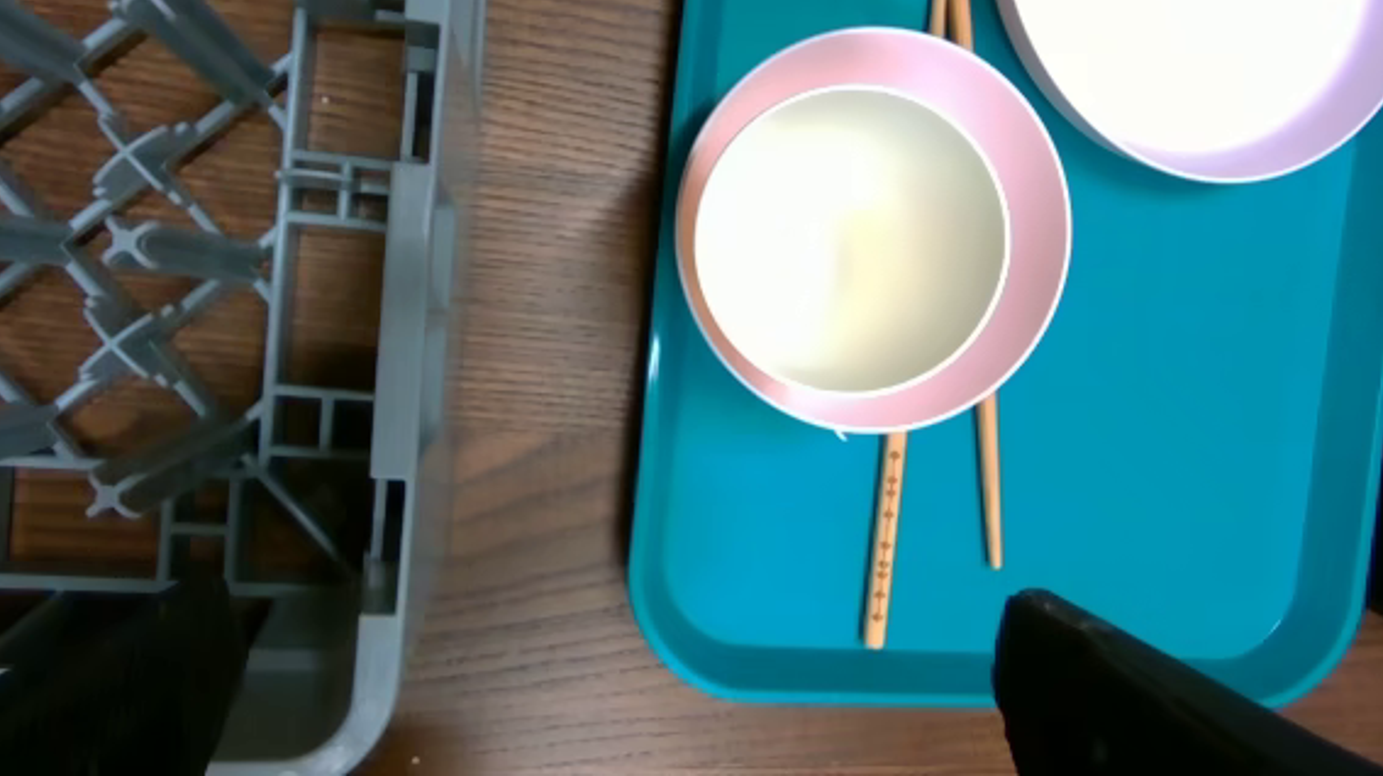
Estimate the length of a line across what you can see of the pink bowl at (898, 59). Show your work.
Physical size ≈ 11.6 cm
Edge pixels: (873, 28), (873, 430)
Size in pixels = 430 - 28 = 402 px
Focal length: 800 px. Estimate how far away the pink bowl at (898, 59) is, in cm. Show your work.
Distance from the camera = focal length × physical size / size in pixels = 800 × 11.6 / 402 = 23.1 cm
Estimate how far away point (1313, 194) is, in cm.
31.8
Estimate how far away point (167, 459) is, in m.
0.181
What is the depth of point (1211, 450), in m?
0.315
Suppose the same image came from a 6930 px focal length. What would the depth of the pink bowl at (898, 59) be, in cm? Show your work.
Distance from the camera = focal length × physical size / size in pixels = 6930 × 11.6 / 402 = 200.0 cm
